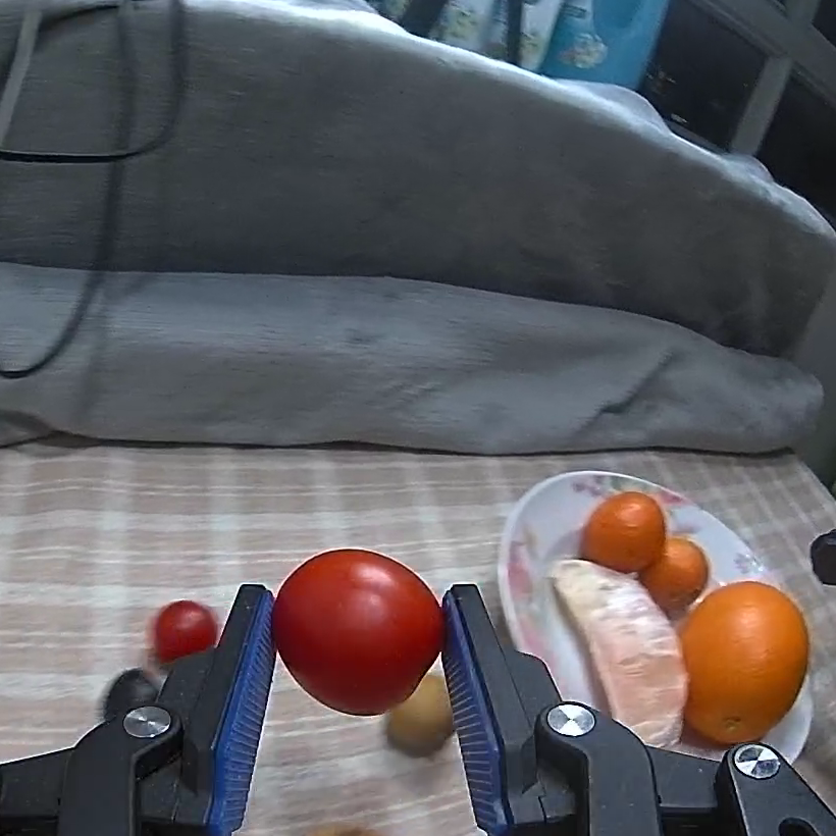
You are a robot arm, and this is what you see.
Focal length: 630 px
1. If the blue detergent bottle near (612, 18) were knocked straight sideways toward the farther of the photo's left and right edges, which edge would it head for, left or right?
Left
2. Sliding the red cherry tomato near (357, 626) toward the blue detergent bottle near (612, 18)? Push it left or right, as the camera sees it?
Right
